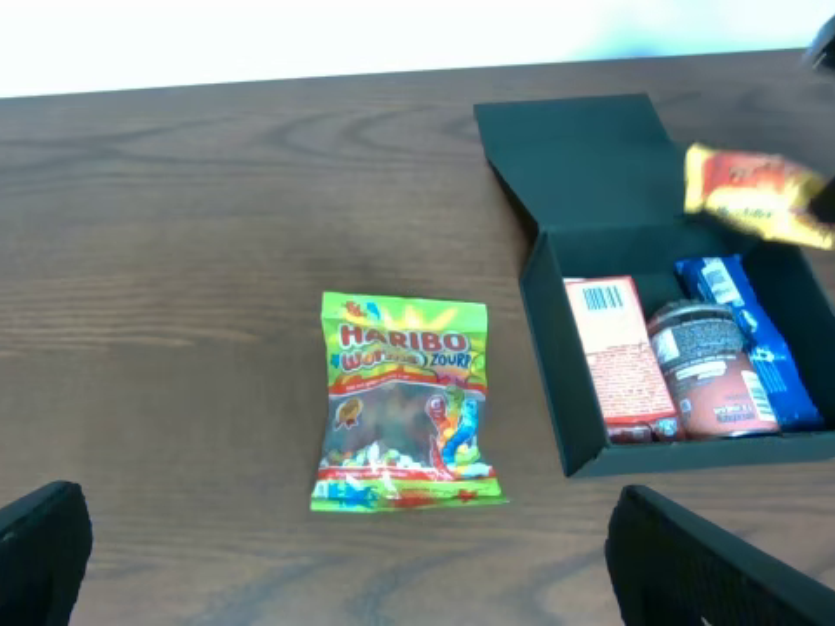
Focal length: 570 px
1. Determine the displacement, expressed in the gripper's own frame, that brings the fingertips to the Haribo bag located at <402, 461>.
4.4 centimeters right; 20.7 centimeters down; 25.3 centimeters forward
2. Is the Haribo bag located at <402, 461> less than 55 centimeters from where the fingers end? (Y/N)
Y
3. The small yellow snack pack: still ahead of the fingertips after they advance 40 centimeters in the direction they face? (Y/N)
N
